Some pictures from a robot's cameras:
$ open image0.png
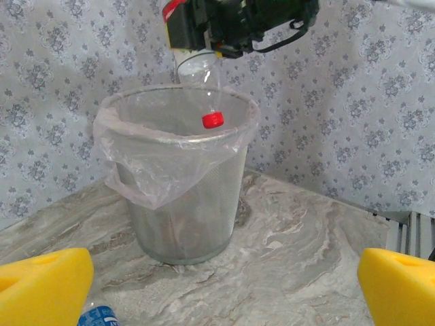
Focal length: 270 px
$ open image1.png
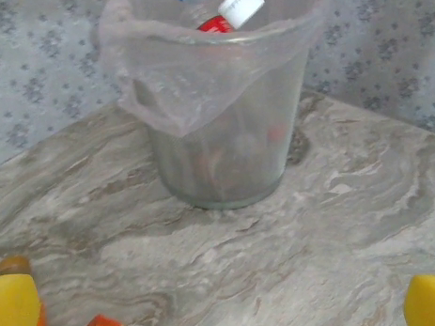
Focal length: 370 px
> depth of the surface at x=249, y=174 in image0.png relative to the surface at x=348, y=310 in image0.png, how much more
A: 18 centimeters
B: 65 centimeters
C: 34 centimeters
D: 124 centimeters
C: 34 centimeters
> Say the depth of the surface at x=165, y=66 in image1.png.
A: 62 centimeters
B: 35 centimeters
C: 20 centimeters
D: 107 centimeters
B: 35 centimeters
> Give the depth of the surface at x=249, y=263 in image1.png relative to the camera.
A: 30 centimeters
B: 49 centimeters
B: 49 centimeters
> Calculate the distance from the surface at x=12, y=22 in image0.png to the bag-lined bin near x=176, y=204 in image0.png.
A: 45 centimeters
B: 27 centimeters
A: 45 centimeters
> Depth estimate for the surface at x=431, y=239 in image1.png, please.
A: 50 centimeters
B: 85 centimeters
A: 50 centimeters
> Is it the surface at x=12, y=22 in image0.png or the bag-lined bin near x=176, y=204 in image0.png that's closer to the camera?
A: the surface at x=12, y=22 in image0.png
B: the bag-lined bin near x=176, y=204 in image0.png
B: the bag-lined bin near x=176, y=204 in image0.png
